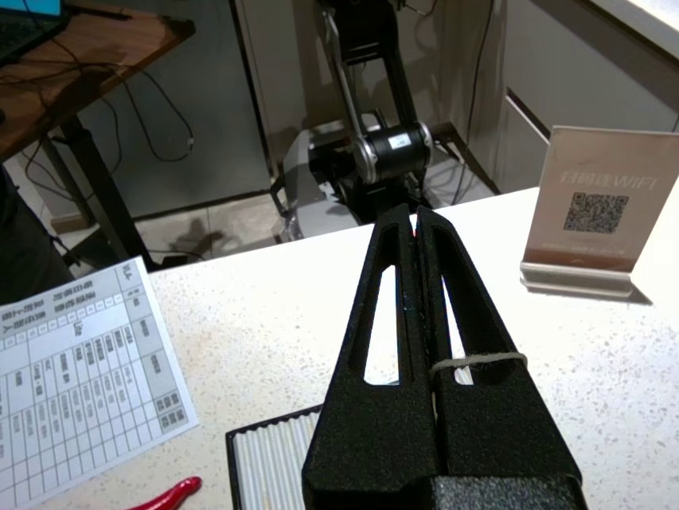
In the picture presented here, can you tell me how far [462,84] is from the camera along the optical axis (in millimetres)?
1717

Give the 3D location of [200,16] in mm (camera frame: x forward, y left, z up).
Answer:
(1575, 417, 722)

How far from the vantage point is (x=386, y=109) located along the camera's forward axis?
1834 mm

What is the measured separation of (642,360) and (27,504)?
47.9 cm

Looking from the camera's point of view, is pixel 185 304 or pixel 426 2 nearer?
pixel 185 304

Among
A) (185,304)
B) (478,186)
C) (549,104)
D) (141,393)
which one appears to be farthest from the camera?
(478,186)

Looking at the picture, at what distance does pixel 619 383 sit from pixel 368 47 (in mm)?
1082

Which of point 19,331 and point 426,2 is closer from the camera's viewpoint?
point 19,331

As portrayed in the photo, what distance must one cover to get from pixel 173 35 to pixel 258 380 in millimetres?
897

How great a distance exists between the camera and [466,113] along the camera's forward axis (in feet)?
5.76

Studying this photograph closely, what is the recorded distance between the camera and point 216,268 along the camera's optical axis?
51.1 centimetres

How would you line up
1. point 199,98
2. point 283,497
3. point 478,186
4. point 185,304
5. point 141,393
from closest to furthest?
point 283,497 → point 141,393 → point 185,304 → point 478,186 → point 199,98

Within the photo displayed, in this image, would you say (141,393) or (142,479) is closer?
(142,479)

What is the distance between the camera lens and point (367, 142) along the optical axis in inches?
48.81

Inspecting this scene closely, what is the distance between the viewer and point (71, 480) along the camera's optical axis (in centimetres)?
38.7

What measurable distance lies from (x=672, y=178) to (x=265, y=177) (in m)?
1.80

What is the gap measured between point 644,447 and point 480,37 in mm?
1403

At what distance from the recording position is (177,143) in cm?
187.8

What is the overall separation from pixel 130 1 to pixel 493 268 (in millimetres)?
1403

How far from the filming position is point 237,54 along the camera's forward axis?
1.70 m

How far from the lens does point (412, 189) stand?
138.1cm

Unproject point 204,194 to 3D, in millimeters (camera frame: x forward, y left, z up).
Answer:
(2058, 521, 240)

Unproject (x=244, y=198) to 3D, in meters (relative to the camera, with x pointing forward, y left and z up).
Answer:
(2.072, 0.368, 0.224)
